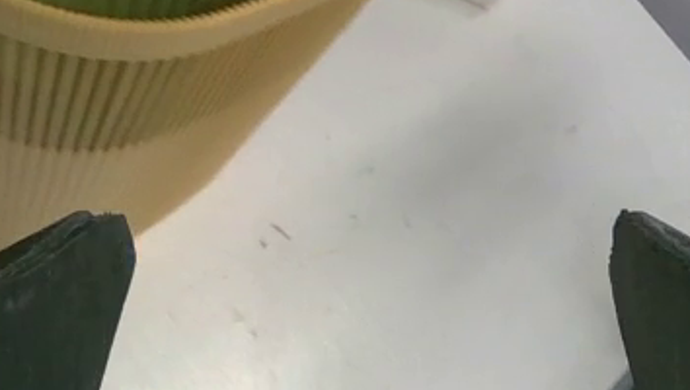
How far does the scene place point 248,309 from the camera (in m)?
0.549

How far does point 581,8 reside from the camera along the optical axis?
80.3cm

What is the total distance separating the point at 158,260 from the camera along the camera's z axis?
53.9 centimetres

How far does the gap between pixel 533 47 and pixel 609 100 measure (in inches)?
3.39

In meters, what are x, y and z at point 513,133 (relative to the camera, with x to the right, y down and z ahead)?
(0.139, -0.050, 0.699)

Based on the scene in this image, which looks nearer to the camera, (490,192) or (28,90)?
(28,90)

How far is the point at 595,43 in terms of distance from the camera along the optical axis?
0.789m

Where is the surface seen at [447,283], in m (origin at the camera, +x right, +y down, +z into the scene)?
(0.073, 0.064, 0.615)

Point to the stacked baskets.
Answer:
(61, 77)

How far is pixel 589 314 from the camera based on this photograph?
2.147 ft

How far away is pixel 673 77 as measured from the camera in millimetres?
817

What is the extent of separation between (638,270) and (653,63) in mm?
738

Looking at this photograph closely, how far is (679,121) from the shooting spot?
792 mm

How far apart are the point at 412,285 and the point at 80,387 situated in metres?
0.479

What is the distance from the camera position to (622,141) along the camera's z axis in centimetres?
74.7

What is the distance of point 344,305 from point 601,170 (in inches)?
11.04

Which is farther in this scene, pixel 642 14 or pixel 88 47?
pixel 642 14

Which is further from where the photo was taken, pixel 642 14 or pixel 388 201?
pixel 642 14
